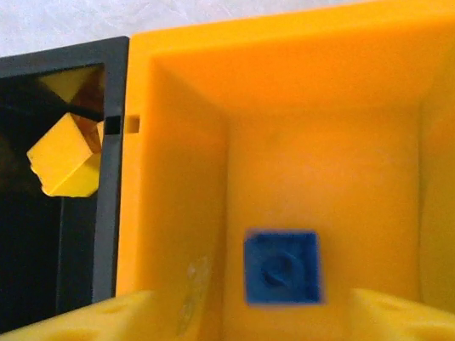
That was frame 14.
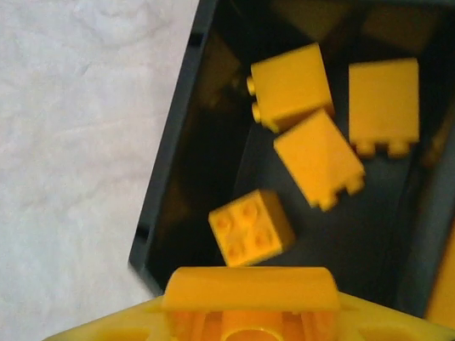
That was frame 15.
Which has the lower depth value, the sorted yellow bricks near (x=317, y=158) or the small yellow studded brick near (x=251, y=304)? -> the small yellow studded brick
